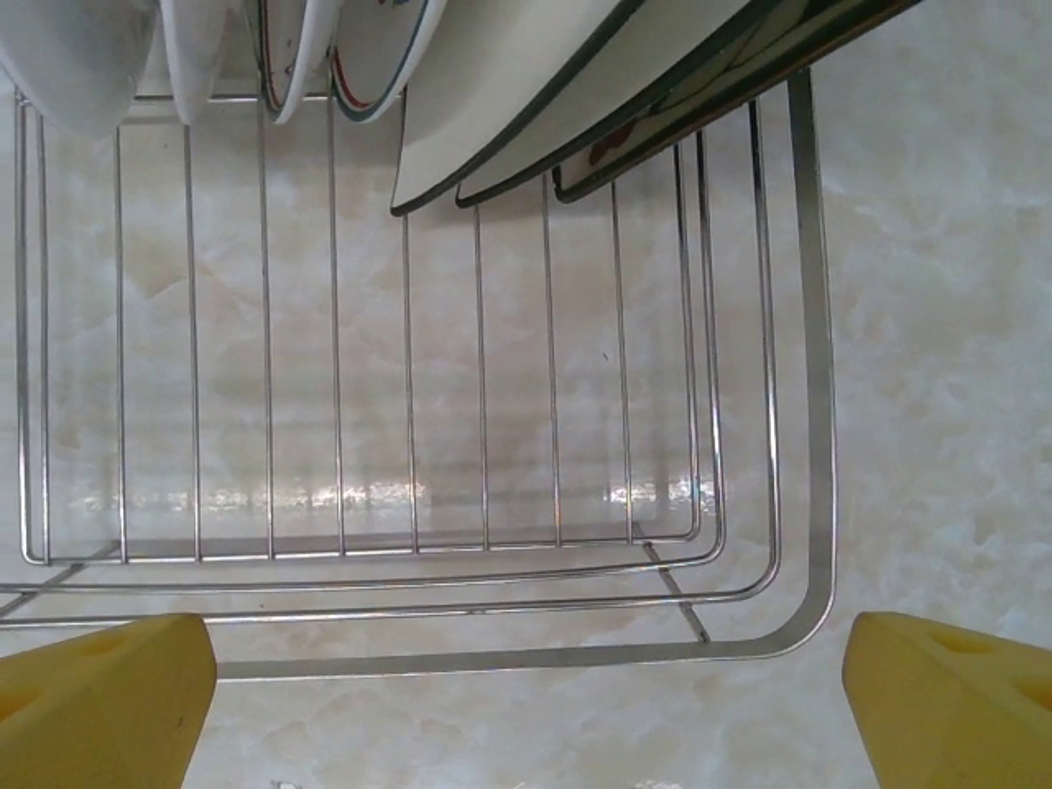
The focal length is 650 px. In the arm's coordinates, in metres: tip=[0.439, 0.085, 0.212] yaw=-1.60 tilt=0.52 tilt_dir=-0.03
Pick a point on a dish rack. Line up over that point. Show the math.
Dish rack: at (576, 484)
Going straight down, the gripper lands at: (525, 511)
Error right in the picture ≈ 0.024 m
Error up in the picture ≈ 0.013 m
Picture right, in the arm's axes = (cos(yaw), sin(yaw)) = (cos(-1.60), sin(-1.60)) = (-0.029, -1.000)
Picture up, in the arm's axes = (-sin(yaw), cos(yaw)) = (1.000, -0.029)
Move = error right * picture right + error up * picture up = 0.024 * (-0.029, -1.000) + 0.013 * (1.000, -0.029) = (0.012, -0.024) m
New position = tip + move = (0.439, 0.085) + (0.012, -0.024) = (0.451, 0.061) m
Length of the move = sqrt(0.012^2 + (-0.024)^2) = 0.027 m
Already lined up (within 0.02 m)? 0.027 >= 0.02, so no
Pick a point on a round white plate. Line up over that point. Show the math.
Round white plate: at (385, 33)
Going straight down, the gripper lands at: (525, 511)
Error right in the picture ≈ -0.047 m
Error up in the picture ≈ 0.168 m
Picture right, in the arm's axes = (cos(yaw), sin(yaw)) = (cos(-1.60), sin(-1.60)) = (-0.029, -1.000)
Picture up, in the arm's axes = (-sin(yaw), cos(yaw)) = (1.000, -0.029)
Move = error right * picture right + error up * picture up = -0.047 * (-0.029, -1.000) + 0.168 * (1.000, -0.029) = (0.169, 0.042) m
New position = tip + move = (0.439, 0.085) + (0.169, 0.042) = (0.608, 0.127) m
Length of the move = sqrt(0.169^2 + 0.042^2) = 0.174 m
Already lined up (within 0.02 m)? 0.174 >= 0.02, so no
